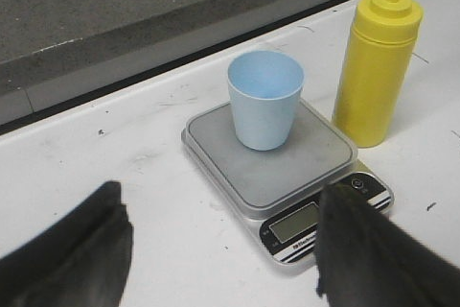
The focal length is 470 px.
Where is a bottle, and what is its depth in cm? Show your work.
Pixel: (388, 18)
Endpoints: (353, 23), (415, 41)
Span in pixels = √((415 - 353)² + (41 - 23)²) = 65 px
Actual span ≈ 6.0 cm
Distance from the camera = focal length × actual span / span in pixels = 470 × 6.0 / 65 = 43.4 cm
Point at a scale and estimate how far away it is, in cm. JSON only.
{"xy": [271, 187], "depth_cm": 45.2}
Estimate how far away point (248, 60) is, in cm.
47.1
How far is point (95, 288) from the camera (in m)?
0.092
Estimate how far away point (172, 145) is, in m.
0.543
